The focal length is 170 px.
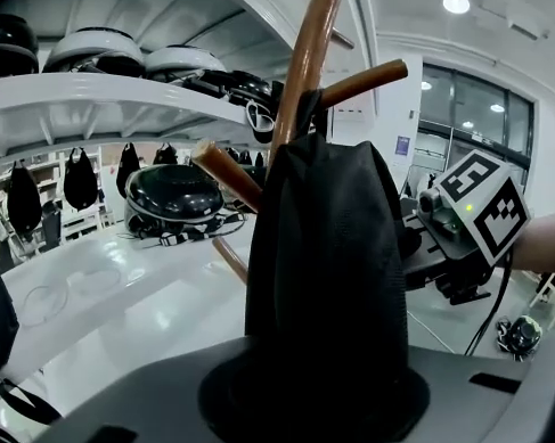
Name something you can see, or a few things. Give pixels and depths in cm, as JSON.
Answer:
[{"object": "backpack", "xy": [329, 268], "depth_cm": 8.0}]

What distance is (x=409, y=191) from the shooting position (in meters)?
3.531

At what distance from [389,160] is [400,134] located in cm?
69.7

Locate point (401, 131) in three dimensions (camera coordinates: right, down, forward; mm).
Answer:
(2903, -2304, 3307)

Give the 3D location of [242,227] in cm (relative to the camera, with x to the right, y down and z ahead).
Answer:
(-14.5, 2.2, 70.7)

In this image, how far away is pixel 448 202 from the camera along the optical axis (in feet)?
0.391

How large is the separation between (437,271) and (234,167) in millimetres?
207

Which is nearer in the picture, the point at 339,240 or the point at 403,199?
the point at 339,240

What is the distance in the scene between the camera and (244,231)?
2.283ft

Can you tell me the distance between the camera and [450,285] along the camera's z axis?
12.6 cm

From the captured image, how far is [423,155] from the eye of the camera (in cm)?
329.8

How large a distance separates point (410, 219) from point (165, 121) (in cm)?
80.1

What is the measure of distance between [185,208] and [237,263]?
1.397 ft

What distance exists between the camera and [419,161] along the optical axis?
11.060 ft

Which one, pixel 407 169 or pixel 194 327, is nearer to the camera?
pixel 194 327

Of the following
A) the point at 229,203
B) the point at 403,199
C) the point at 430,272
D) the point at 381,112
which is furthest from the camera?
the point at 381,112

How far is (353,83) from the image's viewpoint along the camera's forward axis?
117mm

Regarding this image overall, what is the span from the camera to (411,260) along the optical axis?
13.9 cm
